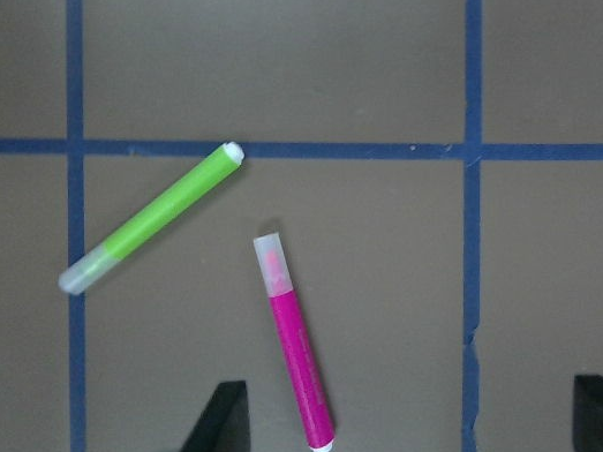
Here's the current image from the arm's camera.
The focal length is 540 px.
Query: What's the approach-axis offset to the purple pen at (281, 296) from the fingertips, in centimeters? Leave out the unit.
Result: 15
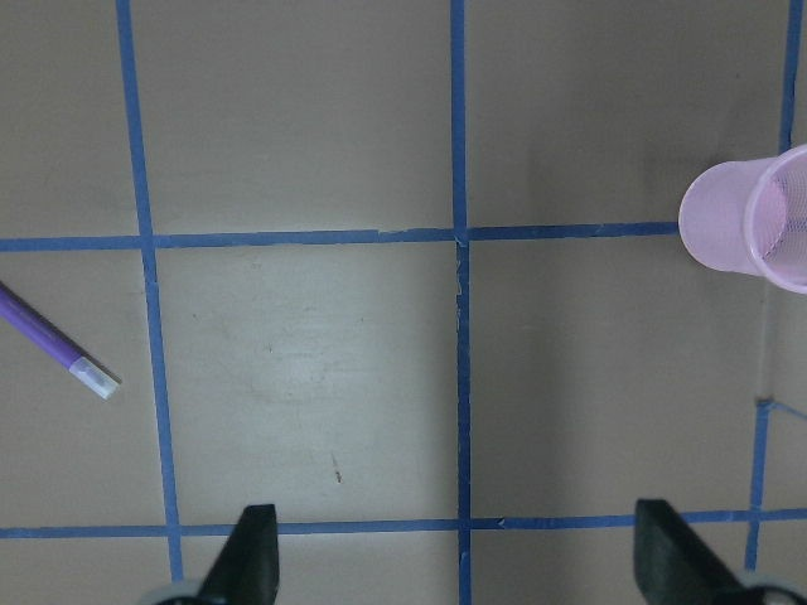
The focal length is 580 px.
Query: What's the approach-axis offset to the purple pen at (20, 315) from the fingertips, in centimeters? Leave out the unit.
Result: 29
